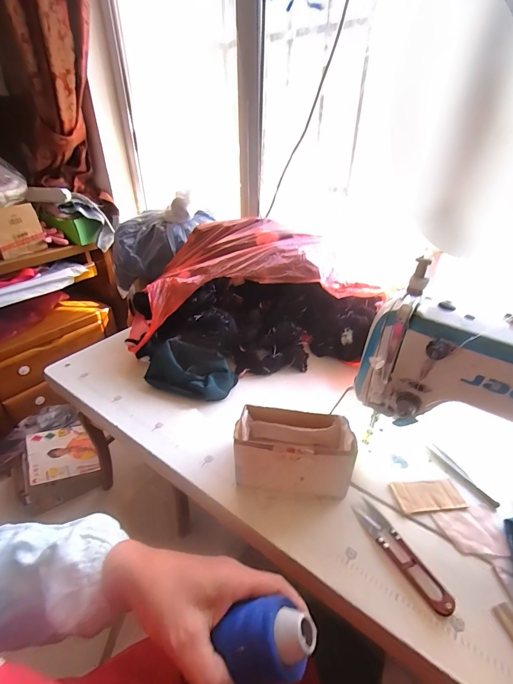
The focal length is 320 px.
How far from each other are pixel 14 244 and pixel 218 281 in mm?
985

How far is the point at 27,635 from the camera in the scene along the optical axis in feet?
0.877

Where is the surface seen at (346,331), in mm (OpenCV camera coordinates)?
(164, -19, 585)

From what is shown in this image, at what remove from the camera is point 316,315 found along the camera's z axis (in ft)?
2.210

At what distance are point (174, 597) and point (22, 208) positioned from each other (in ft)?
4.464

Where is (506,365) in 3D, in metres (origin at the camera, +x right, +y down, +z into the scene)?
(0.220, 0.021, 0.283)

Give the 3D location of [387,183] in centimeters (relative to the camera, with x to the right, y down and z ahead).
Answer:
(48.4, -58.3, 118.1)

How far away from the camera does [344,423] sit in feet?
1.313

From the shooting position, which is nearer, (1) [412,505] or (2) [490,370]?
(2) [490,370]

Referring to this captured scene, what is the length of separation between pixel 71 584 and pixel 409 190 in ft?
4.552

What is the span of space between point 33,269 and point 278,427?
4.191 feet

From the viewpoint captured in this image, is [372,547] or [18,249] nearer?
[372,547]

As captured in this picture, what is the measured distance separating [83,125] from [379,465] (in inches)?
53.53

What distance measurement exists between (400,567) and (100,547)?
0.950ft

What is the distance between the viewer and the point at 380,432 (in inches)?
18.50

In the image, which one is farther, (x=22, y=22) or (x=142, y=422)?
(x=22, y=22)

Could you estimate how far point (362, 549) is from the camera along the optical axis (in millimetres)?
336

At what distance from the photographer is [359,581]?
1.027 ft

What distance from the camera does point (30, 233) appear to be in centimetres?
118.9

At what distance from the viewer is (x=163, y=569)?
10.57 inches

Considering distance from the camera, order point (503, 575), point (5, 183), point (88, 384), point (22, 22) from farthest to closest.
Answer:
point (5, 183), point (22, 22), point (88, 384), point (503, 575)

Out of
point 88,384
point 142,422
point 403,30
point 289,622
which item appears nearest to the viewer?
point 289,622

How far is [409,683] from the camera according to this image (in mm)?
409
